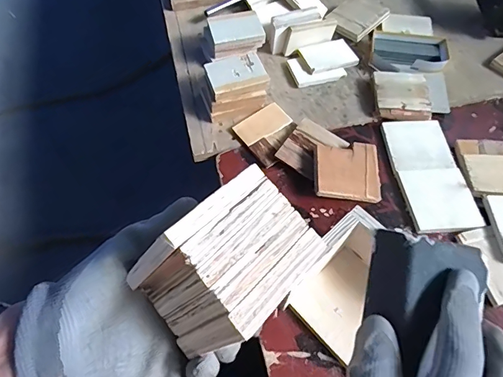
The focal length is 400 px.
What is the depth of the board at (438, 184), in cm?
57.8
